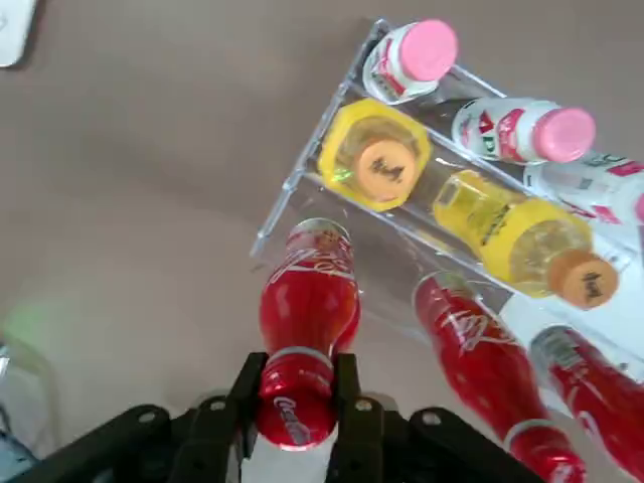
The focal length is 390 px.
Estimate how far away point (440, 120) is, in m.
0.467
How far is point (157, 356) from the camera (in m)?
0.587
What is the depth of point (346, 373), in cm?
13.0
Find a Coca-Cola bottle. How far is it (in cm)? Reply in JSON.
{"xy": [309, 303], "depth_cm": 16.8}
